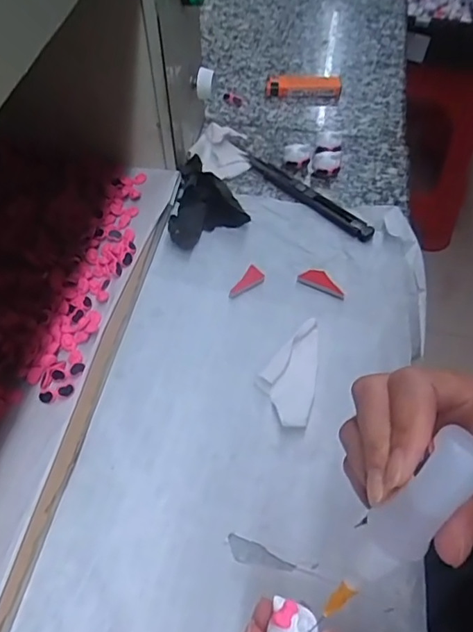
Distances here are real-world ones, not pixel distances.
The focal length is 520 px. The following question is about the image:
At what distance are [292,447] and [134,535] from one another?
0.112 metres

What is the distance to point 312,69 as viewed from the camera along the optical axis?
598 mm

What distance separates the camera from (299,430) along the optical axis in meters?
0.343

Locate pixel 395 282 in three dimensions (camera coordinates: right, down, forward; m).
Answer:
(0.127, -0.027, 0.418)

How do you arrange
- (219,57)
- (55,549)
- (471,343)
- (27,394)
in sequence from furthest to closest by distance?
(471,343)
(219,57)
(27,394)
(55,549)

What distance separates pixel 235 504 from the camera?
317 mm

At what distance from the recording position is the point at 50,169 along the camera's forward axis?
44.4cm

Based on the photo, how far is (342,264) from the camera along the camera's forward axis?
0.427 m

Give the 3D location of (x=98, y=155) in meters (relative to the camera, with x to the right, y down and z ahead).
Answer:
(-0.119, -0.138, 0.441)

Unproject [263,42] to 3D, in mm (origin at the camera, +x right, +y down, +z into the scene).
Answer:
(33, -335, 638)

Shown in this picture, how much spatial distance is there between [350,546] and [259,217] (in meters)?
0.273

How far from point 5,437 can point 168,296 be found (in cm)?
15.5

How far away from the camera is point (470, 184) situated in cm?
146.5

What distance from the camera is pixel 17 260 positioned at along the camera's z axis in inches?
14.82

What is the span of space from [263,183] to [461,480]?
360 millimetres

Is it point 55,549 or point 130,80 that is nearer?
point 55,549

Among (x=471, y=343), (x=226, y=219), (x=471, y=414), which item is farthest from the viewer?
(x=471, y=343)

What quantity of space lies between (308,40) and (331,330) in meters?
0.432

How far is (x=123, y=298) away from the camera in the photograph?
0.387 metres

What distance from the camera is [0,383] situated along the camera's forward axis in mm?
339

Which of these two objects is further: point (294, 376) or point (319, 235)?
point (319, 235)

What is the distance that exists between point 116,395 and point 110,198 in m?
0.176

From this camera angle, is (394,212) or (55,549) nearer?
(55,549)
